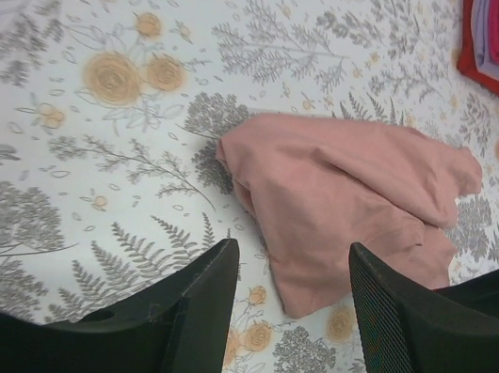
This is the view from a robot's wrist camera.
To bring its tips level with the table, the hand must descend 18.3 centimeters.
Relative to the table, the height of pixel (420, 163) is 4.2 centimeters.
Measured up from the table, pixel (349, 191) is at 5.3 centimeters.
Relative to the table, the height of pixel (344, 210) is 5.6 centimeters.
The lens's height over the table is 30.5 centimeters.
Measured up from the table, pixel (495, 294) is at 16.5 centimeters.
